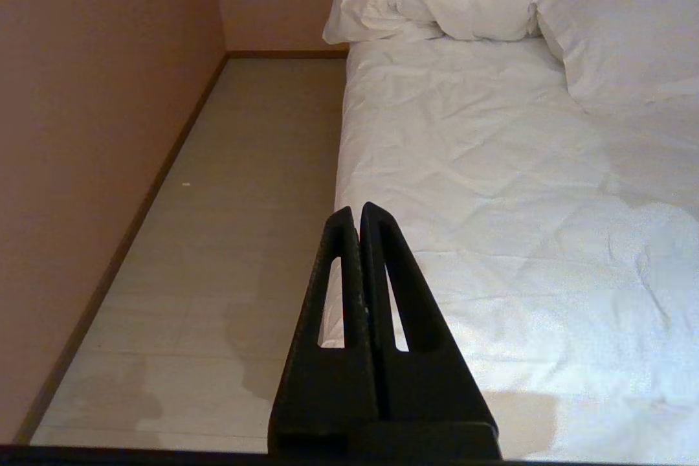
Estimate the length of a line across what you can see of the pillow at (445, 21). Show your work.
Actual size ≈ 54.1 cm
Endpoints: (327, 21), (535, 21)
Apparent size = 535 - 327 = 208 px
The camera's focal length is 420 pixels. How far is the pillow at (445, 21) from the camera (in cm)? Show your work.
Depth = focal length · actual size / apparent size = 420 · 54.1 / 208 = 109.2 cm
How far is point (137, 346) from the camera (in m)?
1.139
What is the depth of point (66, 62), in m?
1.053
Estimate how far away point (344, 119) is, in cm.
91.4
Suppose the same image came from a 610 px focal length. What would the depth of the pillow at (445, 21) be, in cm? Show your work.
Depth = focal length · actual size / apparent size = 610 · 54.1 / 208 = 158.7 cm
